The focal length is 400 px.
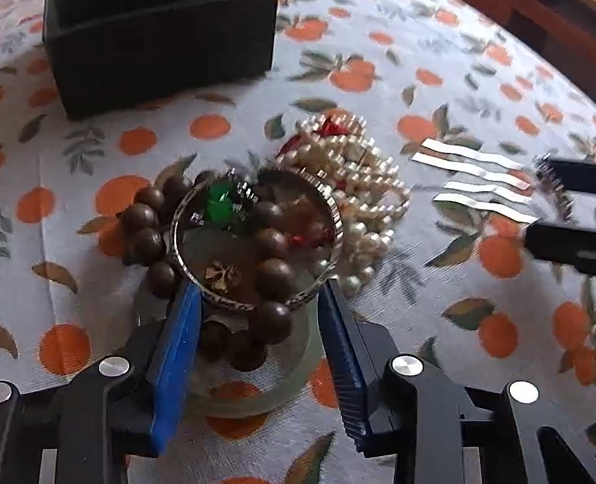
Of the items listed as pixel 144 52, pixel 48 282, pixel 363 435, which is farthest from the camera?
pixel 144 52

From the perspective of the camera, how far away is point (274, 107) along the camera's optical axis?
214 millimetres

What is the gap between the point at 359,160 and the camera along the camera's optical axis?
17.5cm

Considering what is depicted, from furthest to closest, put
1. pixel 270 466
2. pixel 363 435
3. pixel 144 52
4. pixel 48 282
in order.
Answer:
pixel 144 52, pixel 48 282, pixel 270 466, pixel 363 435

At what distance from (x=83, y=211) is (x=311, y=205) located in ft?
0.33

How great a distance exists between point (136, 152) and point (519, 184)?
21.3 centimetres

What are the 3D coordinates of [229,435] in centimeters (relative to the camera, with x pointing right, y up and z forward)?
(-2.1, -6.6, 12.2)

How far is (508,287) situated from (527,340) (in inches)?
1.07

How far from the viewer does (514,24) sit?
1.07 metres

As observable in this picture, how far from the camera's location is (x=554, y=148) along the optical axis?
234 mm

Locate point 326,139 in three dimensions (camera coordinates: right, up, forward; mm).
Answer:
(13, 46, 177)

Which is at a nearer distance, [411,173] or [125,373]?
[125,373]

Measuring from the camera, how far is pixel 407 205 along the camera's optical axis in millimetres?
183

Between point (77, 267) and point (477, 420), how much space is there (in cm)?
14.9

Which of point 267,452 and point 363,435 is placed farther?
point 267,452

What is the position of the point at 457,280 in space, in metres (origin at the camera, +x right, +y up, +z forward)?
(0.070, -0.018, 0.167)

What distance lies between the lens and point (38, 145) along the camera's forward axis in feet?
0.58

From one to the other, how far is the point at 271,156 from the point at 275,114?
0.111 ft

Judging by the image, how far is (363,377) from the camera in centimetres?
8.0

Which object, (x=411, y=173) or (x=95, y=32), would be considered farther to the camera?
(x=411, y=173)

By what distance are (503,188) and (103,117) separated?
0.23m

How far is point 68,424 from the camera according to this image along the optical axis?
0.06 meters

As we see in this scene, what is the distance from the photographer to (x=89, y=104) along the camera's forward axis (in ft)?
0.61
